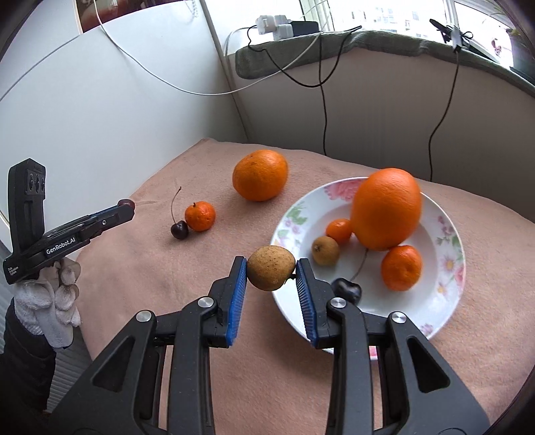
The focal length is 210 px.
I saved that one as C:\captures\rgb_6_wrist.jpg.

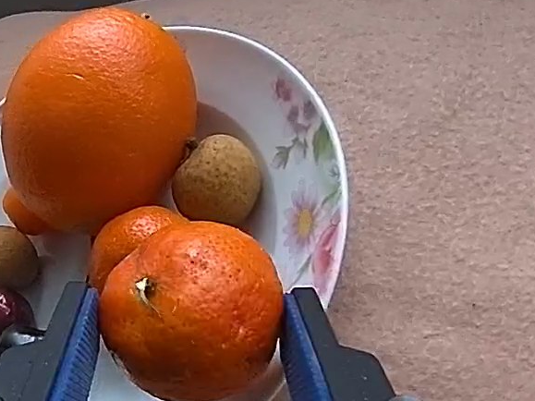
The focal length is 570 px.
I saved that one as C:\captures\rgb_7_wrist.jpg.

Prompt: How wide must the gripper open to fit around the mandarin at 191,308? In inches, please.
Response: approx. 1.5 inches

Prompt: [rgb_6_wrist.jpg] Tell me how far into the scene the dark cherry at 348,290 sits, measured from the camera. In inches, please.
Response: approx. 5.4 inches

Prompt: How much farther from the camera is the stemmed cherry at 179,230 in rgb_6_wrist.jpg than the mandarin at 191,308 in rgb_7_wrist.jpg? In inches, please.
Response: 5.7 inches

